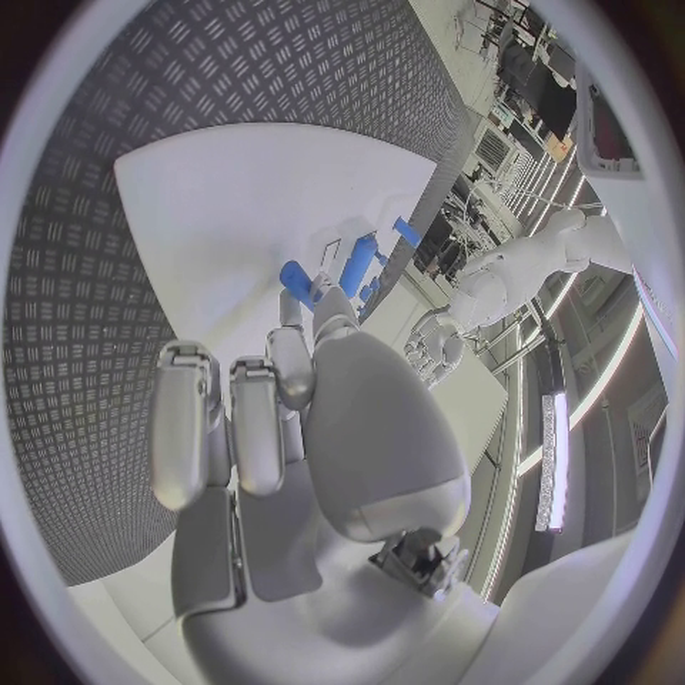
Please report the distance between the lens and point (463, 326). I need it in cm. Depth: 32.8 centimeters.
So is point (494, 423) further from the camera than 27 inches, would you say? yes
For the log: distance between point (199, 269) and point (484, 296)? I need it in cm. Approximately 40.8 centimeters.
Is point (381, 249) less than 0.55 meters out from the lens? yes
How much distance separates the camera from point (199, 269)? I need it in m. 0.081 meters from the camera.
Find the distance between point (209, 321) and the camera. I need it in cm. That's 10.8 centimeters.
